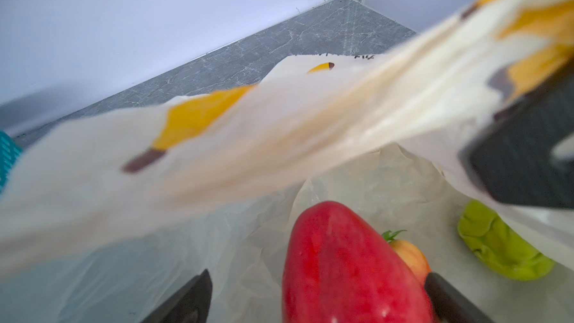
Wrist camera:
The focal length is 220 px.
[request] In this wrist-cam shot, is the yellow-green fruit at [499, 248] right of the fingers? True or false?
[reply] True.
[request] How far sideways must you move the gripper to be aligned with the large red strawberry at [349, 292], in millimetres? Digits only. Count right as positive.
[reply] +13
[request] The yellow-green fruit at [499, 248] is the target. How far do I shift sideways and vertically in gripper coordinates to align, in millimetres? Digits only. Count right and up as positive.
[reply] [+148, -42]
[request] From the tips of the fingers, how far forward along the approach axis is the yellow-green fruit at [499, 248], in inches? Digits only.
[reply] 2.4
